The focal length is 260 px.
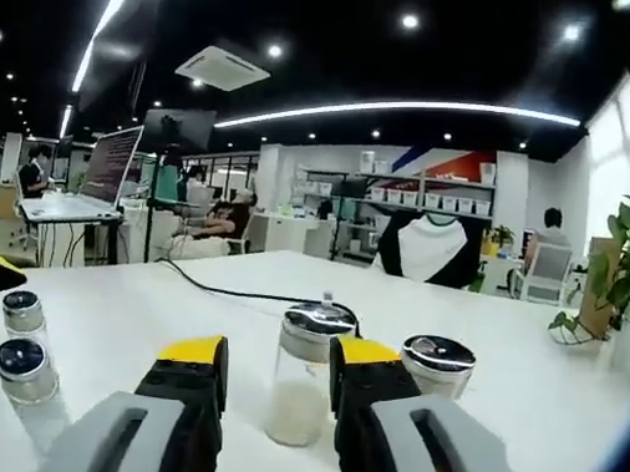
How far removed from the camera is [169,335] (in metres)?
0.304

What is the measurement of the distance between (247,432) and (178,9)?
3.037 m

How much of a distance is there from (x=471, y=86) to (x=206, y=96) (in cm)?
430.0

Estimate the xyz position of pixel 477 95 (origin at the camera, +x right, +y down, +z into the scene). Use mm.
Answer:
(2452, -1947, 2875)

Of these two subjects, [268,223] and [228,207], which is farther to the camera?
[268,223]

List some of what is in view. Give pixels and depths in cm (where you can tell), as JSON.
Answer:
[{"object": "seasoning bottle", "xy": [304, 376], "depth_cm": 16.5}, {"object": "white counter", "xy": [580, 407]}]

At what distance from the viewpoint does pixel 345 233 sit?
517.0cm

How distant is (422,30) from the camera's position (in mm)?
1931

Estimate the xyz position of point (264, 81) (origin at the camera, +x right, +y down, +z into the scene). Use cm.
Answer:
(-70.2, -233.1, 342.4)

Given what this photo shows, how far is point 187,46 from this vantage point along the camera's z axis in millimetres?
2292

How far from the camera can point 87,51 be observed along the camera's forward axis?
1.582 m

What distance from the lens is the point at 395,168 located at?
5041 millimetres

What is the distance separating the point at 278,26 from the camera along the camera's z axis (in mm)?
2111

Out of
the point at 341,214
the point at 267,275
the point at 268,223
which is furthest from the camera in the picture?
the point at 341,214

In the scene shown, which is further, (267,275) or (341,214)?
(341,214)

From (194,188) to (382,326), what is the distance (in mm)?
2584

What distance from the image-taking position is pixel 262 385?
0.255m

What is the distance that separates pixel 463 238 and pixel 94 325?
107.8 cm
